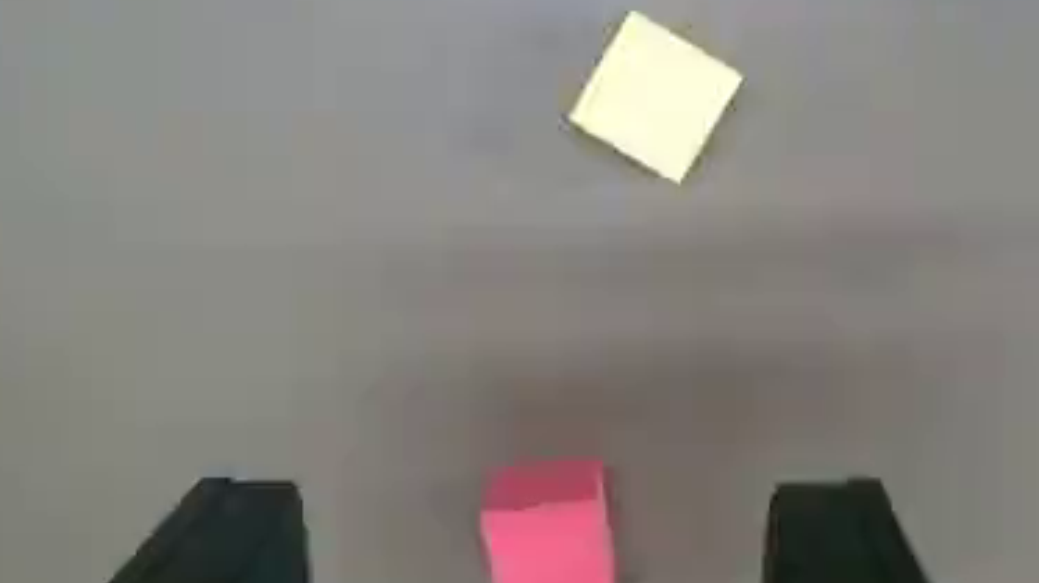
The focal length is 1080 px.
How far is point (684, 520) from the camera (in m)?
0.594
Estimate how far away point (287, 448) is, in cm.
58.6
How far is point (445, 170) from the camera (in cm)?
56.9
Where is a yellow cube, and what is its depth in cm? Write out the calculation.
Position in the image: (654, 98)
Endpoints: (598, 64), (710, 130)
Size in the image = sqrt((710 - 598)^2 + (130 - 64)^2) = 130 px
Physical size ≈ 6.1 cm
Distance from the camera = focal length * physical size / size in the image = 1080 * 6.1 / 130 = 50.7 cm
